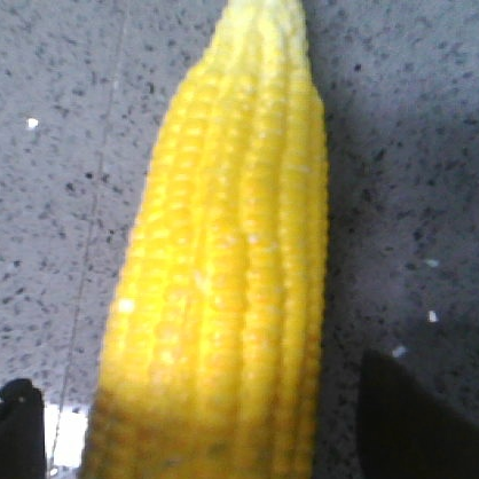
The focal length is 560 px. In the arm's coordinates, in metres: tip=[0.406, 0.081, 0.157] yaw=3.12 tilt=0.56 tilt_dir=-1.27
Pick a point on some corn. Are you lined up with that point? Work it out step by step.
Corn: at (201, 446)
Where the gripper would land: (207, 416)
Offset right in the picture ≈ 0.001 m
Offset up in the picture ≈ -0.004 m
Picture right, in the arm's axes = (cos(yaw), sin(yaw)) = (cos(3.12), sin(3.12)) = (-1.000, 0.022)
Picture up, in the arm's axes = (-sin(yaw), cos(yaw)) = (-0.022, -1.000)
Move = offset right × picture right + offset up × picture up = 0.001 × (-1.000, 0.022) + (-0.004) × (-0.022, -1.000) = (-0.001, 0.004) m
Goal = tip + move = (0.406, 0.081) + (-0.001, 0.004) = (0.405, 0.085) m
Length of the move = √((-0.001)² + 0.004²) = 0.004 m
Lined up (within 0.02 m)? 0.004 < 0.02, so yes
